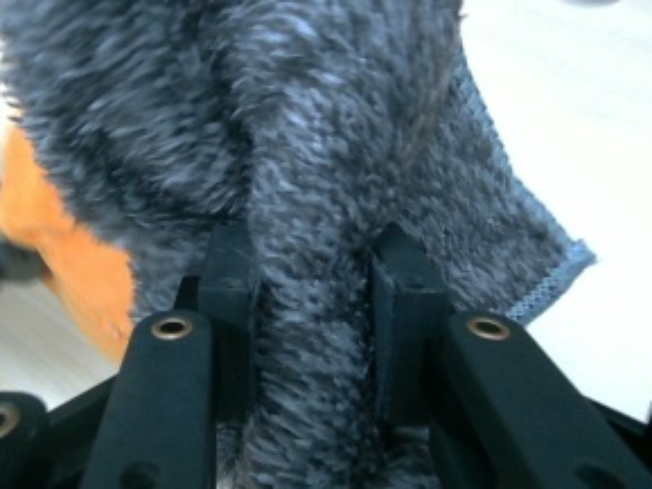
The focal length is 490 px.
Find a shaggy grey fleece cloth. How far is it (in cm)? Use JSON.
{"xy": [240, 84], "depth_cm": 7.9}
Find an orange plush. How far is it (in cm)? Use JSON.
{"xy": [91, 278], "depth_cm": 15.8}
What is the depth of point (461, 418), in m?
0.067
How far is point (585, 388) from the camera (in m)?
0.186
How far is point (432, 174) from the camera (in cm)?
10.1
